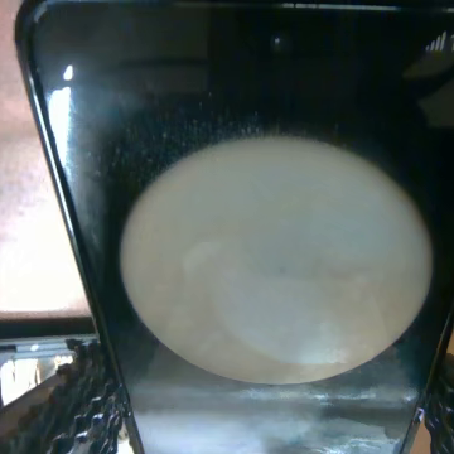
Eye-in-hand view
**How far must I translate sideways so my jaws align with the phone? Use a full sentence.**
In the left-right direction, the phone is displaced from the claw by 6 mm to the left.

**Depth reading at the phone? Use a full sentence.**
The distance between the lens and the phone is 61 mm.

